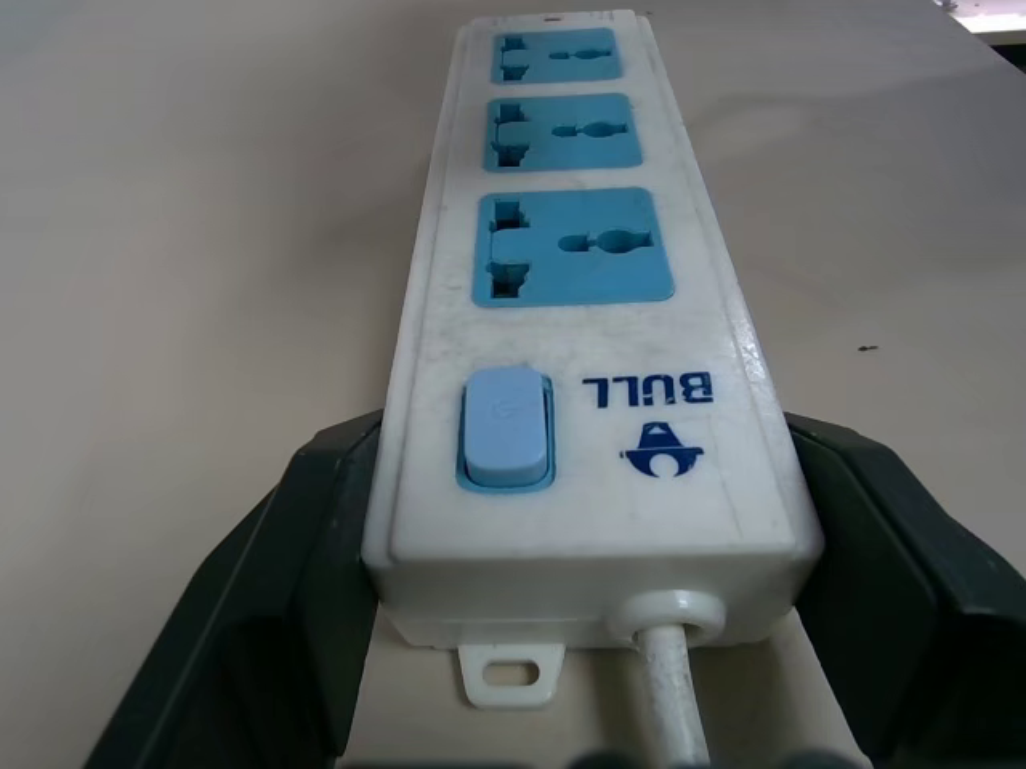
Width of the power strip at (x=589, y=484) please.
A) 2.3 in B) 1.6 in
A) 2.3 in
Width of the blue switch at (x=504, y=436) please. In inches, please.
0.4 in
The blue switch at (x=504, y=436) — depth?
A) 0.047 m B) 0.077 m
B) 0.077 m
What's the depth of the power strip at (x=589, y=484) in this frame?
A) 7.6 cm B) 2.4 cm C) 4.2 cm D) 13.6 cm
A) 7.6 cm
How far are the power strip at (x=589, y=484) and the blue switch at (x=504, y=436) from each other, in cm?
1.2 cm
